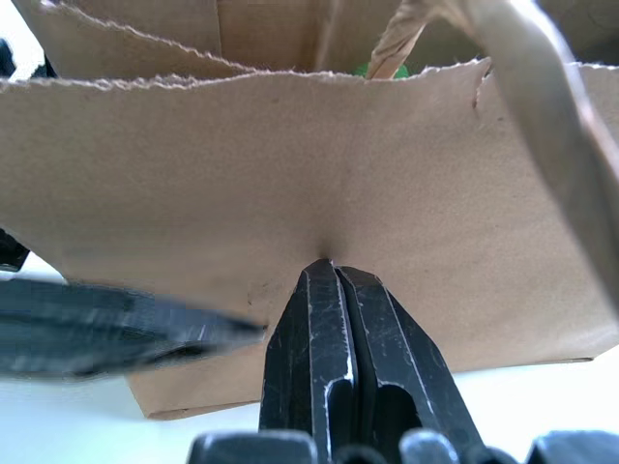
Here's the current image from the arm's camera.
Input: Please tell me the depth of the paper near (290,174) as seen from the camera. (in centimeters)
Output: Around 7.9 cm.
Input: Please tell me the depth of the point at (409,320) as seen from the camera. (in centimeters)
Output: Around 7.0 cm.
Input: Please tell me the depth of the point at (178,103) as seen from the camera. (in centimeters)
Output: Around 6.4 cm.
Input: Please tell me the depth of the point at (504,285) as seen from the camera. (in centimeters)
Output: Around 12.9 cm.
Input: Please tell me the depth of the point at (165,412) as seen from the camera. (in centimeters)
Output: Around 16.2 cm.
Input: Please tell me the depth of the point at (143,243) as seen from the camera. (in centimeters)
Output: Around 8.7 cm.
